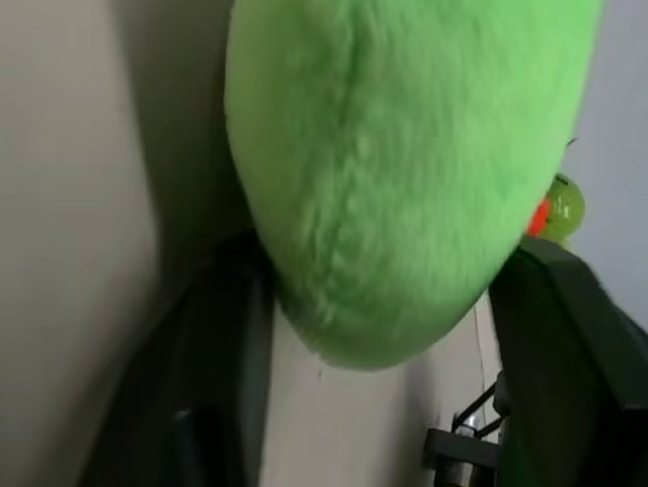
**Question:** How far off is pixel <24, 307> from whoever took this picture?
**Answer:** Maybe 2.7 inches.

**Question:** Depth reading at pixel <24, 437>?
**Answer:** It's roughly 2.8 inches from the lens.

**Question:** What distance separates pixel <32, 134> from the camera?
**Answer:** It's 2.6 inches away.

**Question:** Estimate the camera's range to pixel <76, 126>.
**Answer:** I'd say 2.8 inches.

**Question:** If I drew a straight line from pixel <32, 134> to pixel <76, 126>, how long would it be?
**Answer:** ~0.2 inches

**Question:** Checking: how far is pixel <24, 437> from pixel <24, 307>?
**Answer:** roughly 0.6 inches

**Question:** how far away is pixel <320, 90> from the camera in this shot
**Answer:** It's 2.3 inches away.

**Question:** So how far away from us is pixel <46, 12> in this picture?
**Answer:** The camera is 2.6 inches from pixel <46, 12>.

